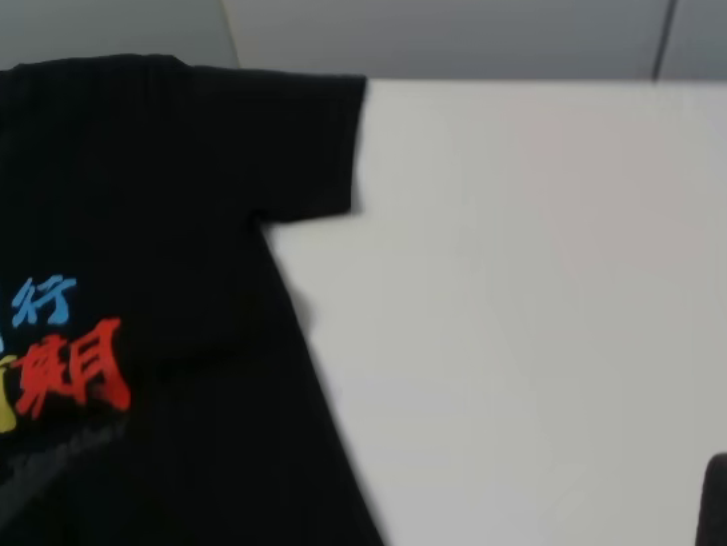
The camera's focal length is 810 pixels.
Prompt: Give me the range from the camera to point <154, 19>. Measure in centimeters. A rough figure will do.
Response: 71 centimeters

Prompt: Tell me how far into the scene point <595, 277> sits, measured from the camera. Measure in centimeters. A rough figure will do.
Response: 48 centimeters

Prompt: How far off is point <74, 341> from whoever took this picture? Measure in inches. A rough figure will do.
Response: 18 inches

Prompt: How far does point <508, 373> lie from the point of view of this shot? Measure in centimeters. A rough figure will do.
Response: 45 centimeters

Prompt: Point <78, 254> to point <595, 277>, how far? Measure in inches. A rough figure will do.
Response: 13 inches

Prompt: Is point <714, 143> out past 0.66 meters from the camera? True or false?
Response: False

